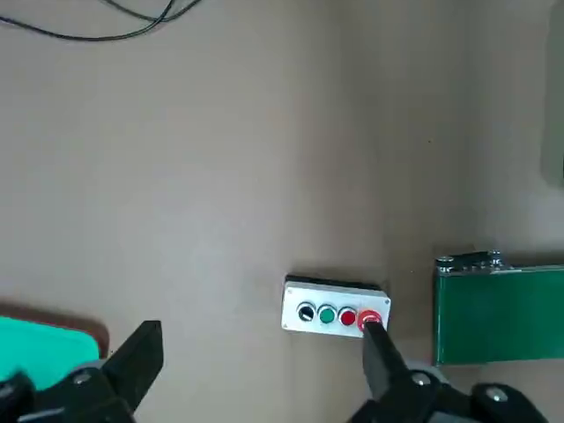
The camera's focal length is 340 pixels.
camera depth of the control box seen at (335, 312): 54cm.
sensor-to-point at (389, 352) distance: 11cm.
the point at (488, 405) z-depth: 9cm.
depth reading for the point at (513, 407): 8cm.
